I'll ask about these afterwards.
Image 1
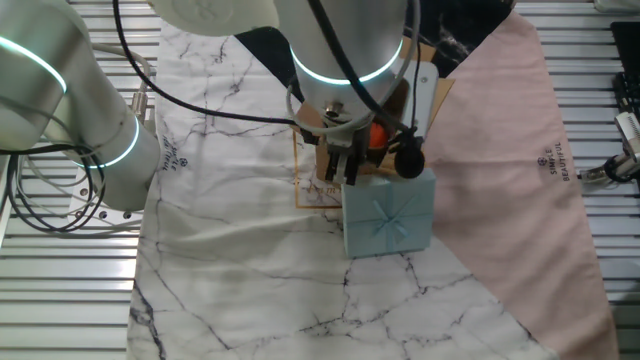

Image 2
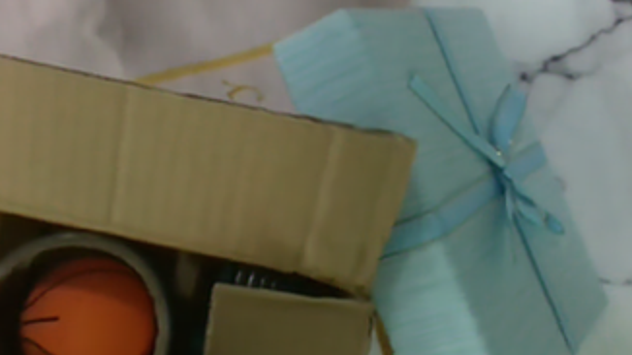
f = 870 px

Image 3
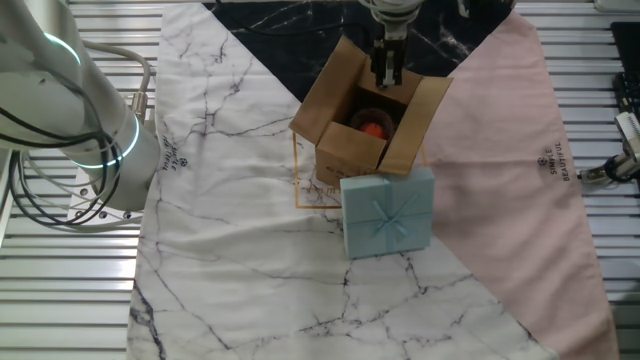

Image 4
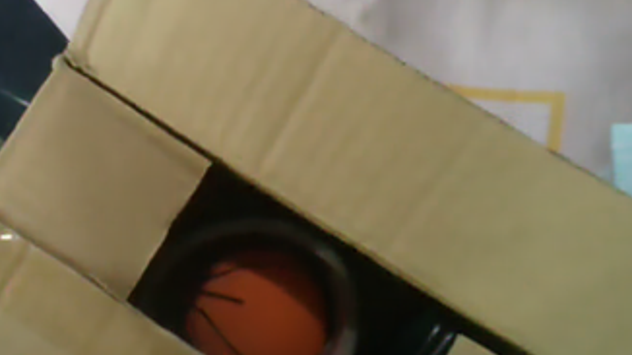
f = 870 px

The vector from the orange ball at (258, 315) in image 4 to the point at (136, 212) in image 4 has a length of 4 inches.
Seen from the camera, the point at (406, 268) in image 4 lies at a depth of 10 inches.
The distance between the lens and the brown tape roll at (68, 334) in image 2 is 14 inches.
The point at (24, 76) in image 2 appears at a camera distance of 10 inches.
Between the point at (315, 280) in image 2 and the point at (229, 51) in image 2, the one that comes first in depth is the point at (315, 280) in image 2.
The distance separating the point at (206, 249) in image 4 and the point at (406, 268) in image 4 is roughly 4 inches.
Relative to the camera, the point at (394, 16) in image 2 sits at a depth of 13 inches.
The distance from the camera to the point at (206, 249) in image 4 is 13 inches.
